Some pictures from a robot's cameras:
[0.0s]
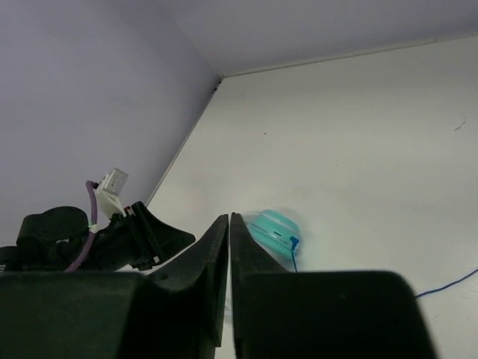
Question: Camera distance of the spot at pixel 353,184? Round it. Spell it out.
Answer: forty-seven centimetres

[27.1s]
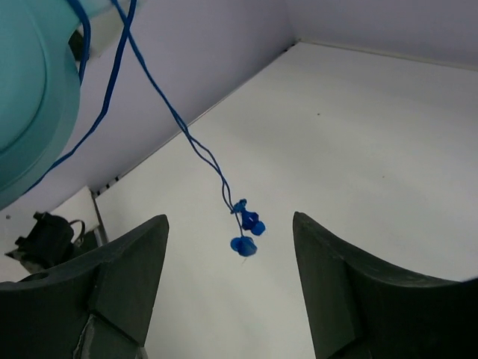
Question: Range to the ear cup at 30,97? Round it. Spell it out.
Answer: twenty centimetres

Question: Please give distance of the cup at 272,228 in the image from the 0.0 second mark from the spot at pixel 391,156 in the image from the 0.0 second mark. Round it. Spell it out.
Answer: twenty-two centimetres

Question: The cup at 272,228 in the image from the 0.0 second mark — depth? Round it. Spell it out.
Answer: forty-three centimetres

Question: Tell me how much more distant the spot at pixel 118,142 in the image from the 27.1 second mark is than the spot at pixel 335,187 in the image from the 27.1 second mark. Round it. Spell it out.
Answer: thirty-one centimetres

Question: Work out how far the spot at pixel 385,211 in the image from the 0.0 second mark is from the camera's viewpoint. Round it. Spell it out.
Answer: forty-two centimetres

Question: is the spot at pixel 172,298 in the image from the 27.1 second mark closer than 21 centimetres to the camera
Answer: nope

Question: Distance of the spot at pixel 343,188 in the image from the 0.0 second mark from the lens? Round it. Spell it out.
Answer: forty-eight centimetres

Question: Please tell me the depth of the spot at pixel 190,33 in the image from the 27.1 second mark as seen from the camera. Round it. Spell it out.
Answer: seventy-three centimetres

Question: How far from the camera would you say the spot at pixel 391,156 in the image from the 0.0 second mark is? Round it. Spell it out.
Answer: forty-six centimetres

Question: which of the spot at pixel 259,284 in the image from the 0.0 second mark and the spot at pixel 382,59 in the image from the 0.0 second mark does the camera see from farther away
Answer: the spot at pixel 382,59 in the image from the 0.0 second mark

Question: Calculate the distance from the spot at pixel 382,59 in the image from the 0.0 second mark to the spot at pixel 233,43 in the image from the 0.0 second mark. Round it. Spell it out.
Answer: thirty-nine centimetres

